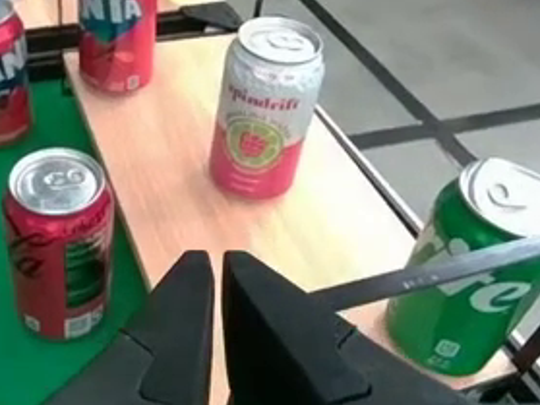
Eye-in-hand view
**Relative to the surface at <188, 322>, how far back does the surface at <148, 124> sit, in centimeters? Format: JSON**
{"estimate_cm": 43.2}

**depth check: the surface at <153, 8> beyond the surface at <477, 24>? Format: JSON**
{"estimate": false}

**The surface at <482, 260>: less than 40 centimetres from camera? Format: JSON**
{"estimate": true}

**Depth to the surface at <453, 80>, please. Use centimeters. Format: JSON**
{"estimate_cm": 235.0}

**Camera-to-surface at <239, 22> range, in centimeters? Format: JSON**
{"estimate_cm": 70.0}

